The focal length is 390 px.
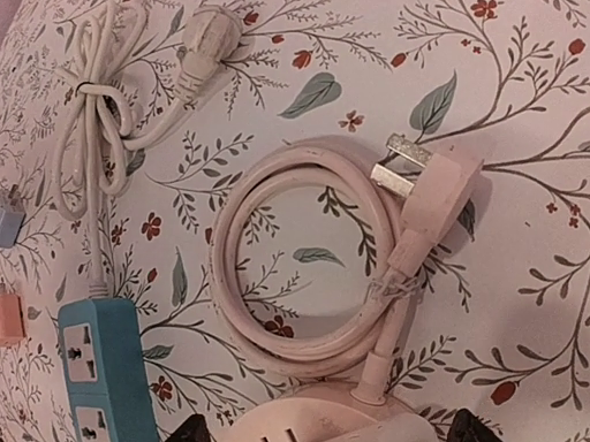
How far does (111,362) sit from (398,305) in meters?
0.159

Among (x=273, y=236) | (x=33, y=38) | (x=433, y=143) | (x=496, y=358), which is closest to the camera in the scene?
(x=496, y=358)

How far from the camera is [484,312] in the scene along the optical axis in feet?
0.447

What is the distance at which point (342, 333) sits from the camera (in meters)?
0.146

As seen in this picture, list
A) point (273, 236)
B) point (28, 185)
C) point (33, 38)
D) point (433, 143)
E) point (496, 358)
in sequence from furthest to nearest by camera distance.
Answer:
1. point (33, 38)
2. point (28, 185)
3. point (273, 236)
4. point (433, 143)
5. point (496, 358)

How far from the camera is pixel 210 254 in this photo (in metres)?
0.197

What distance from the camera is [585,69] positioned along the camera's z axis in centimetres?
12.8

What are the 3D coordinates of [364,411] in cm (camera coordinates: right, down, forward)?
(2.4, 6.7, 12.6)

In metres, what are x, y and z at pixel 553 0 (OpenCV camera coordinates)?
(0.120, -0.107, 0.137)

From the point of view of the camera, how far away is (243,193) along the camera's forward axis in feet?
0.615

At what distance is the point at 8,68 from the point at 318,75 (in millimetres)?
543

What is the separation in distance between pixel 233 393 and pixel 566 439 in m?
0.154

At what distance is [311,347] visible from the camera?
150 mm

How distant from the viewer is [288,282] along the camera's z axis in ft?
0.583

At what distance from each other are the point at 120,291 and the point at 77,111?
0.438ft

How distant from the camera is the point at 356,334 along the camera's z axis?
0.144 meters

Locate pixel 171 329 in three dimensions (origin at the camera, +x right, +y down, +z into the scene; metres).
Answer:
(-0.070, 0.060, 0.207)

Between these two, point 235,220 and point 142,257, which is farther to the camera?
point 142,257

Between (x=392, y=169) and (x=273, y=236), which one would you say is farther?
(x=273, y=236)

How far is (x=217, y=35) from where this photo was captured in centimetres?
19.3

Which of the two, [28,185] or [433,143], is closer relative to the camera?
[433,143]

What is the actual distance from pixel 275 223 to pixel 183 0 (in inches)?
7.80

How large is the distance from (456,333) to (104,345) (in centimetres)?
18.0
